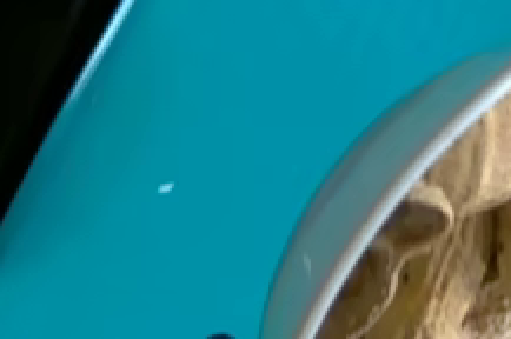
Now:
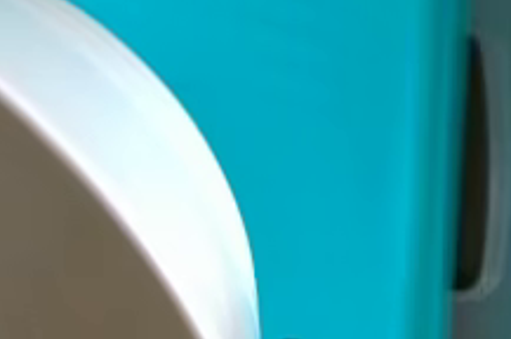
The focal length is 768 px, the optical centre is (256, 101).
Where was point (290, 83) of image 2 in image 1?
[450, 43]
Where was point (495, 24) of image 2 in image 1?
out of view
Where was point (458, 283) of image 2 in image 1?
hidden
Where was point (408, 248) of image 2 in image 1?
hidden
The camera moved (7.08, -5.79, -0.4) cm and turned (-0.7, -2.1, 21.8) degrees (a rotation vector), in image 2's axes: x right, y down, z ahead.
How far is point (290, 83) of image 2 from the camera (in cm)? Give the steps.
Same point in image 1: (450, 43)
Lens distortion: small
With the camera's turn undone = (450, 43) rotated by (0.7, 2.1, -21.8) degrees = (442, -41)
Shift in x = 442 - 290 = 152 px
Pixels from centre = 442 - 256 = 186 px
Depth = (focal length · move right - pixels from centre · move ahead) / shift = (768 · 7.08 - 186 · (-0.4)) / 152 = (5437.44 - (-74.4)) / 152 = 5511.84 / 152 = 36.3 cm
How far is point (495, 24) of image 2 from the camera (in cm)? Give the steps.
Same point in image 1: out of view, so can't triangulate
Depth by eye ≈ 44.2 cm
